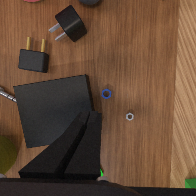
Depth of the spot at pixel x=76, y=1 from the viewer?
Estimated at 19.0 centimeters.
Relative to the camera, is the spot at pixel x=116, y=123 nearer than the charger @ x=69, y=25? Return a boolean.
false
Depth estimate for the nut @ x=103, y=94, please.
The camera is 18.8 centimeters from the nut @ x=103, y=94.
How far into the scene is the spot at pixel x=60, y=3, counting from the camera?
It's 19.2 centimeters away.
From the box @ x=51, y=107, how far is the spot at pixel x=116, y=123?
My estimate is 8.9 centimeters.
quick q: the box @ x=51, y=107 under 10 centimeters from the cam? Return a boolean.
false
